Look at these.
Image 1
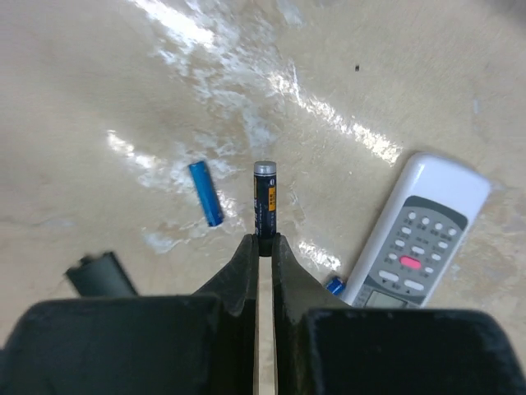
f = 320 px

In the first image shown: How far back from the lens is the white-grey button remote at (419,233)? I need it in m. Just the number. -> 0.205
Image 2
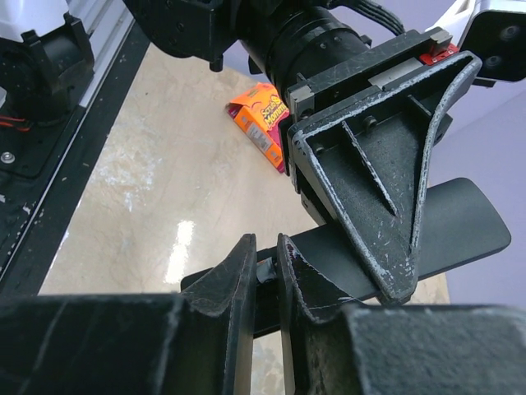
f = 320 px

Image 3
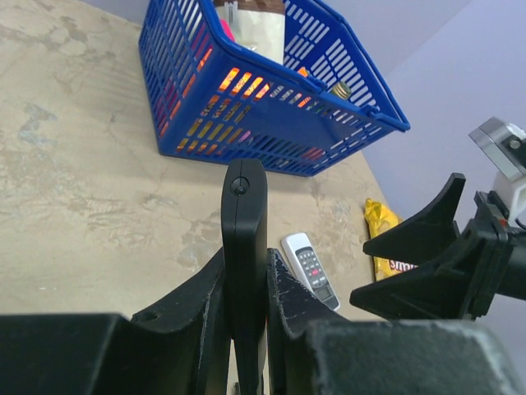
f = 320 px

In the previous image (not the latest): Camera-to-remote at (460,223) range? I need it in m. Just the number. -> 0.142
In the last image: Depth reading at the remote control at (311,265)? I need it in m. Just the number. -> 0.498
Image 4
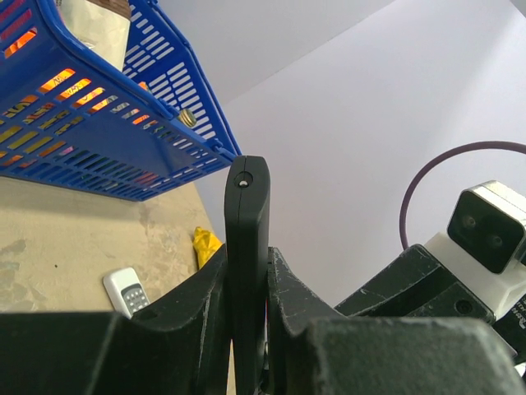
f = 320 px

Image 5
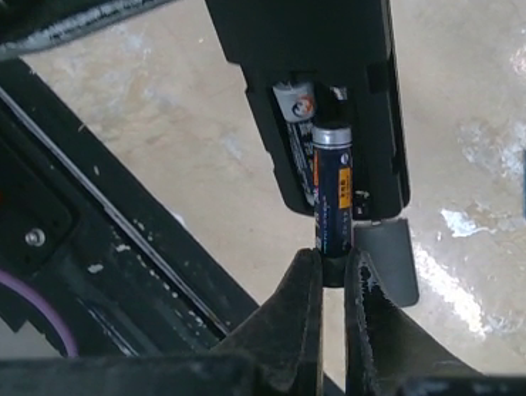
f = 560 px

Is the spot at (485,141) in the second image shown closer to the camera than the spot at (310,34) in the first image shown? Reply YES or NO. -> NO.
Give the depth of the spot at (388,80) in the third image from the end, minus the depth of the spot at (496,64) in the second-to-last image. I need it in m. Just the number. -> 0.132
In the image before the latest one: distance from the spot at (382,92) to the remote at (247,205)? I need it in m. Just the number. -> 0.857
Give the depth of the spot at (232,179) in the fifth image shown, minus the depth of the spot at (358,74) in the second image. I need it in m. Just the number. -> 0.236
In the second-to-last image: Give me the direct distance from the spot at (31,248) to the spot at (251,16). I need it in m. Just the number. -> 0.611
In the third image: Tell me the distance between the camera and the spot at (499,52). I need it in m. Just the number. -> 0.713
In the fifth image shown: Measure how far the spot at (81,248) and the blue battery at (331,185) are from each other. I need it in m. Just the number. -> 0.345
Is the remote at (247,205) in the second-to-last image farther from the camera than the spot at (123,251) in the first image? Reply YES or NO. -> NO.
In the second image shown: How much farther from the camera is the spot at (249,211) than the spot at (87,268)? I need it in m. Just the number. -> 0.139
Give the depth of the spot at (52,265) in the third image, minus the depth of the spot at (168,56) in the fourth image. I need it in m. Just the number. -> -0.317
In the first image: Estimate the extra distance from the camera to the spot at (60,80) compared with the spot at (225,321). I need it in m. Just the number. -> 0.154
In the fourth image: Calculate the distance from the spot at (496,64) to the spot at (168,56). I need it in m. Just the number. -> 0.772
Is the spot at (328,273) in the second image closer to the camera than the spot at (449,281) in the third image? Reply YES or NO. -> YES.
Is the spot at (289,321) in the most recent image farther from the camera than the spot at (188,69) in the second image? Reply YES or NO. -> NO.
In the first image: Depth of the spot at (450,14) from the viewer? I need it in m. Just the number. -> 0.188
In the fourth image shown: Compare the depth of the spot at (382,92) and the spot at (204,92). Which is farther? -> spot at (382,92)
